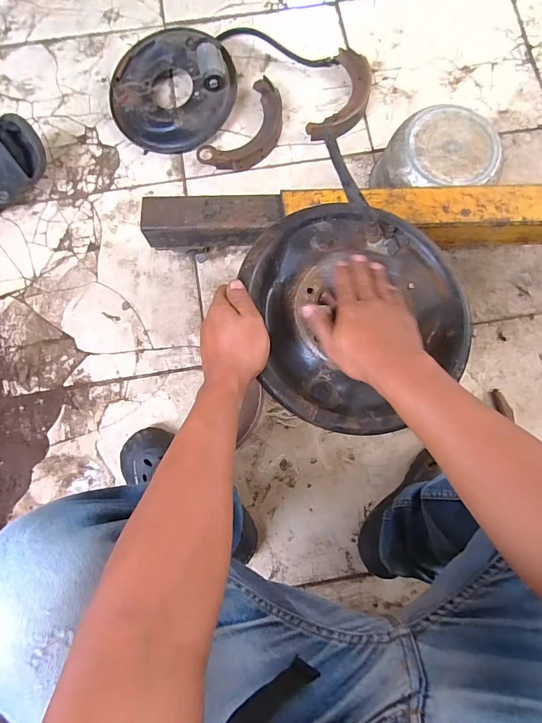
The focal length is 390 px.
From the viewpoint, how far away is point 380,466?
71.0cm

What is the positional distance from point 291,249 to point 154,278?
0.41 m

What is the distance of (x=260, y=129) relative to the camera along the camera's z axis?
2.718 feet

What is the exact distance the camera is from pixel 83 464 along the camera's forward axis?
0.72 m

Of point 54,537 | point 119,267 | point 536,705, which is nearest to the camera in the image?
point 54,537

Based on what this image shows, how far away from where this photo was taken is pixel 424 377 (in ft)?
1.08

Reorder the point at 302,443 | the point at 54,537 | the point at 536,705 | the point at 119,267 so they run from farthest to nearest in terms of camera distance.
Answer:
the point at 119,267 → the point at 302,443 → the point at 536,705 → the point at 54,537

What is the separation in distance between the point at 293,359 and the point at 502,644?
1.015 ft

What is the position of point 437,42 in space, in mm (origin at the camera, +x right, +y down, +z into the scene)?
(370, -711, 876)

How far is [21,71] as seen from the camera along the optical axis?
866 millimetres

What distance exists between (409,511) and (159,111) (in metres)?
0.88

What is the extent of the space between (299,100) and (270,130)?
9.6cm

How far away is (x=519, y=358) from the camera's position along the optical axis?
0.75 m

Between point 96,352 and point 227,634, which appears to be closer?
point 227,634

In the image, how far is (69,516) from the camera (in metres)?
0.29

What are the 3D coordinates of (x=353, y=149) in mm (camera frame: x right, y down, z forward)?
(174, -446, 829)

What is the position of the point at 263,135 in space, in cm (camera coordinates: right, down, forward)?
(-1.6, -47.2, 82.4)

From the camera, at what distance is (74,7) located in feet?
2.95

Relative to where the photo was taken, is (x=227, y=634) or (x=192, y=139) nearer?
(x=227, y=634)

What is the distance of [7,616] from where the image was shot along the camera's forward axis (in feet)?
0.78

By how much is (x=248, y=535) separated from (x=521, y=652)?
1.336 ft

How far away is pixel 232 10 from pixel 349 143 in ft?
1.41

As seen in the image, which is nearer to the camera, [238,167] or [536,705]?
[536,705]
